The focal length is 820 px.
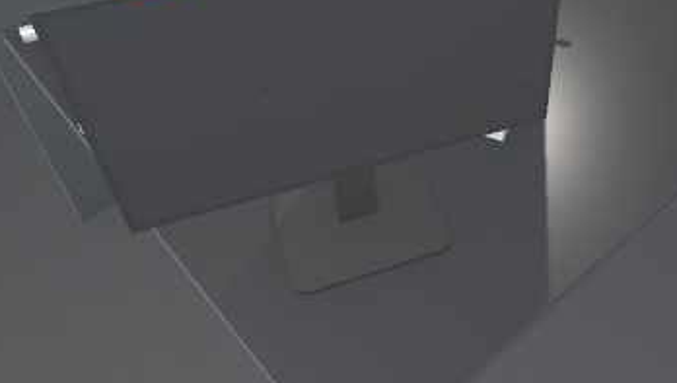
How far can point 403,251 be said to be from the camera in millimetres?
1119

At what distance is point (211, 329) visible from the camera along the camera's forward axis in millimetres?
1957

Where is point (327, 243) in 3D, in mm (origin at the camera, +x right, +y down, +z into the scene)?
(-10, 69, 1142)

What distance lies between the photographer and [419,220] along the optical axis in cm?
114.7

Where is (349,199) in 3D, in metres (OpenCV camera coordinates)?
(0.017, 0.009, 1.127)

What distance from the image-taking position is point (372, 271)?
1.107 metres

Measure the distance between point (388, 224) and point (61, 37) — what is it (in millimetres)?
499

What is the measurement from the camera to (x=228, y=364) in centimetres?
189.7

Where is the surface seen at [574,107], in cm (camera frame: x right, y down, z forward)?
(37.3, -13.0, 126.0)

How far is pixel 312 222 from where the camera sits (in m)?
1.167

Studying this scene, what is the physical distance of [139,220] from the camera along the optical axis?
1.036m

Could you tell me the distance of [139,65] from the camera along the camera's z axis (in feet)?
2.833

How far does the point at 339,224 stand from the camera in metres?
1.159
